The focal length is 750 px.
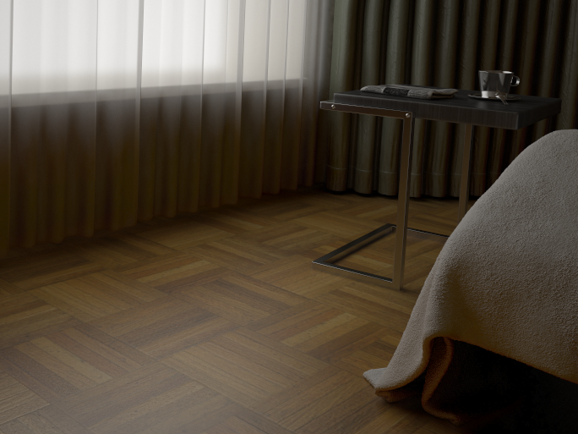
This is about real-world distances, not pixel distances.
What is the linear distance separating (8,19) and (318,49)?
1366 millimetres

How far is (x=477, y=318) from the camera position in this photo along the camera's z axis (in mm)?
1339

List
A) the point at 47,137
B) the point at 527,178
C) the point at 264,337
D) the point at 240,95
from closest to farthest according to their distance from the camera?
the point at 527,178 → the point at 264,337 → the point at 47,137 → the point at 240,95

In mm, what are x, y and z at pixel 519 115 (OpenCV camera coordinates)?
(571, -253, 1871)

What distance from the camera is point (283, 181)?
3.02 metres

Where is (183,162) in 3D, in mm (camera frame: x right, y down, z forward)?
(-364, -188, 2568)

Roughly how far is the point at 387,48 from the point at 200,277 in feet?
4.56

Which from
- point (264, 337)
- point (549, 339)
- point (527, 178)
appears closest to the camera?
point (549, 339)

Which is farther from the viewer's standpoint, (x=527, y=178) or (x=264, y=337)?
(x=264, y=337)

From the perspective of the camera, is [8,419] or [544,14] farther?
[544,14]

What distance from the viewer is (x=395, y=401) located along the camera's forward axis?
1.51m

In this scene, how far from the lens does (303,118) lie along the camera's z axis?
3.04 metres

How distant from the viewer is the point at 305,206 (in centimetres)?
293

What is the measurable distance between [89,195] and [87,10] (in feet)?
1.81

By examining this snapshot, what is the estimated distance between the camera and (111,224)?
2342 mm

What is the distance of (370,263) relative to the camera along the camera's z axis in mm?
2319

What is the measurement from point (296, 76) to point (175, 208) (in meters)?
0.76

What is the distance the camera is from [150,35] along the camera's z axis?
2325mm

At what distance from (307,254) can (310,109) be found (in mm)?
845

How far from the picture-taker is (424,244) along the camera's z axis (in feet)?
8.32

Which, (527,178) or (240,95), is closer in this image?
(527,178)

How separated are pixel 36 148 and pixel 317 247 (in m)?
0.93

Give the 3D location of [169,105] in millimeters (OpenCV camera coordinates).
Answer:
(-397, -367, 2439)
